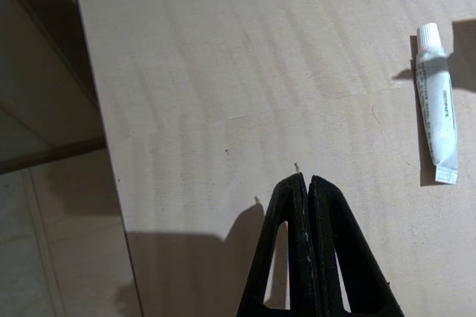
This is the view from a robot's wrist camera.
Q: Sanity check: how long is the small white toothpaste tube at [436, 106] really in cm? Tell me briefly.
A: 7.6cm.
Q: Tell me the distance from the viewpoint to the small white toothpaste tube at [436, 106]. Report lengths in cm. Tell me briefly.
A: About 17.8cm from the camera.
